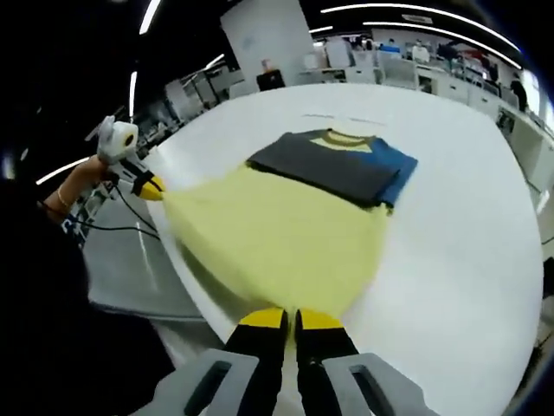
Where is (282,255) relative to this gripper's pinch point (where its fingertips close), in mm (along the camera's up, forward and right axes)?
(21, 69, -17)

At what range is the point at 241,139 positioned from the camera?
1.846 ft

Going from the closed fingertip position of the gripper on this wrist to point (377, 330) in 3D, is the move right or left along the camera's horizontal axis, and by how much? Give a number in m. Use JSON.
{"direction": "right", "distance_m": 0.080}

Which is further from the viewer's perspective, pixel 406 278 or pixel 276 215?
pixel 276 215

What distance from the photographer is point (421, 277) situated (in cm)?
16.2

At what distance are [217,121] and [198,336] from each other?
1096 mm

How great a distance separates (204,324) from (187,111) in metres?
6.172

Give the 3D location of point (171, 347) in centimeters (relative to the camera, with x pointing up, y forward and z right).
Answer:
(-16.5, 16.5, -15.3)

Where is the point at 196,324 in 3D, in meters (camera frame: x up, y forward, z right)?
(-0.149, 0.218, -0.135)

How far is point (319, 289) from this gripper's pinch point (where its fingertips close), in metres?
0.043

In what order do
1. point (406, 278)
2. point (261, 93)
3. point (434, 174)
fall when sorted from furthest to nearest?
point (261, 93)
point (434, 174)
point (406, 278)

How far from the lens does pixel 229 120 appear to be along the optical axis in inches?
32.96

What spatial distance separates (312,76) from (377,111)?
2.820 metres

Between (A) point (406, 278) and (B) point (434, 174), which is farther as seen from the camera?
(B) point (434, 174)

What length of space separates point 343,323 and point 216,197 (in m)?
0.274

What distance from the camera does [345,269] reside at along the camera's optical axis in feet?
0.581

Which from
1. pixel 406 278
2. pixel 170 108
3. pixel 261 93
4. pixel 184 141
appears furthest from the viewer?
pixel 170 108

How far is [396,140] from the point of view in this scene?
33.2cm

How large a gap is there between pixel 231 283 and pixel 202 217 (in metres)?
0.117

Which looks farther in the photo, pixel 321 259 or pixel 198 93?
pixel 198 93

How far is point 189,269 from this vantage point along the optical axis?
27.1 centimetres

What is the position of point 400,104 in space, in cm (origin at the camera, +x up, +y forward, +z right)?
(43.4, 47.1, 41.0)

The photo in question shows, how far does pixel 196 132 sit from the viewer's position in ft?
3.159

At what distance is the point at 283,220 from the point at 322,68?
8.939ft

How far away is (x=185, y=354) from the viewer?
17.7 centimetres

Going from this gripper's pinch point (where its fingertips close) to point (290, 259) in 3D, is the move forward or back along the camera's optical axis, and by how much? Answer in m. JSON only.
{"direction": "forward", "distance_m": 0.063}

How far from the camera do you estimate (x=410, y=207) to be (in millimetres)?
223
